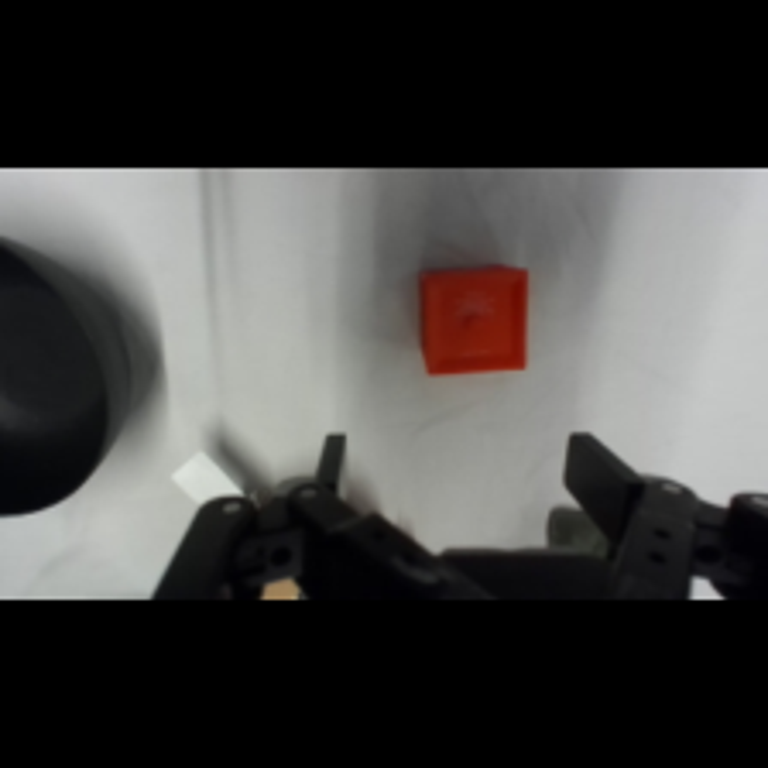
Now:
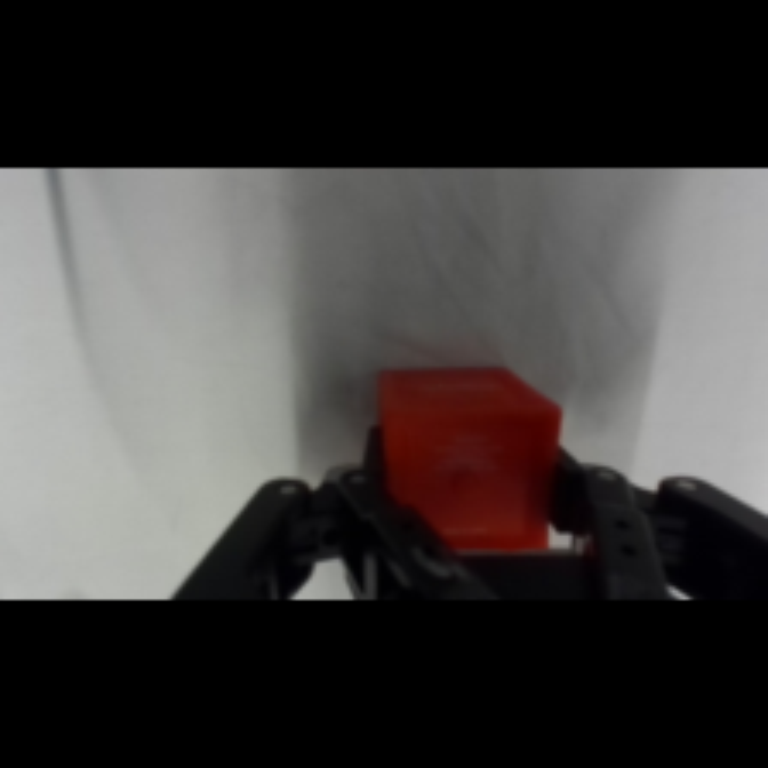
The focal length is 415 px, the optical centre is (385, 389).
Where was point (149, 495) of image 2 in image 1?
[274, 344]
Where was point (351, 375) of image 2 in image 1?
[410, 267]
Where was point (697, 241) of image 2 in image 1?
[639, 185]
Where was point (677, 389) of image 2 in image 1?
[623, 285]
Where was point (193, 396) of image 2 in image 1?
[309, 277]
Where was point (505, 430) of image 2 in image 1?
[506, 283]
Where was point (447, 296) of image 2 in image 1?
[475, 216]
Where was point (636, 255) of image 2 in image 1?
[598, 193]
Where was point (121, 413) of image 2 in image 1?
[263, 287]
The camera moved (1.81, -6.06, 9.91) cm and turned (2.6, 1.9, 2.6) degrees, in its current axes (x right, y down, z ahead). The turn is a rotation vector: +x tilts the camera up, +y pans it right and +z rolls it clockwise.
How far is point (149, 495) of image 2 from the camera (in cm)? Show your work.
Match in image 1: (274, 344)
Lens distortion: small
With the camera's turn undone = (274, 344) rotated by (-2.6, -1.9, -2.6) degrees = (258, 368)
Parallax in y = 368 - 495 = -127 px
Pixels from centre = 368 - 389 = -21 px
Depth = (focal length × move down - pixels from centre × move ahead) / parallax = (415 × (-6.06) - (-21) × 9.91) / (-127) = (-2514.9 - (-208.11)) / (-127) = -2306.79 / (-127) = 18.2 cm
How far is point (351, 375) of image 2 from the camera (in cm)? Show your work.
Match in image 1: (410, 267)
Lens distortion: small
With the camera's turn undone = (410, 267) rotated by (-2.6, -1.9, -2.6) degrees = (391, 287)
Parallax in y = 287 - 375 = -88 px
Pixels from centre = 287 - 389 = -102 px
Depth = (focal length × move down - pixels from centre × move ahead) / parallax = (415 × (-6.06) - (-102) × 9.91) / (-88) = (-2514.9 - (-1010.82)) / (-88) = -1504.08 / (-88) = 17.1 cm
